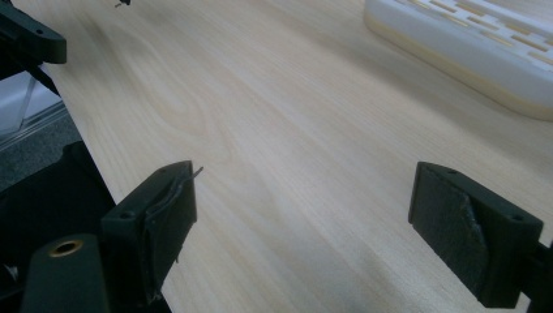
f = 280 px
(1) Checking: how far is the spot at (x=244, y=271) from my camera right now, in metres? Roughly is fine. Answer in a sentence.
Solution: Looking through the camera, the spot at (x=244, y=271) is about 0.13 metres away.
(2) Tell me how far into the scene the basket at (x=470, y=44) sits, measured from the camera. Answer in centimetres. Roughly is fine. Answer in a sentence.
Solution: Measured from the camera, the basket at (x=470, y=44) is 17 centimetres away.
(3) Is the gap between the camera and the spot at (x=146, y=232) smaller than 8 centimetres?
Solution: Yes.
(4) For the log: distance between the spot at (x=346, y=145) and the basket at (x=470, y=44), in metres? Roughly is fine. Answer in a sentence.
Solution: In the real scene, the spot at (x=346, y=145) and the basket at (x=470, y=44) are separated by 0.10 metres, point to point.
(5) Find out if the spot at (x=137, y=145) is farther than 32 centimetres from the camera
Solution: No.
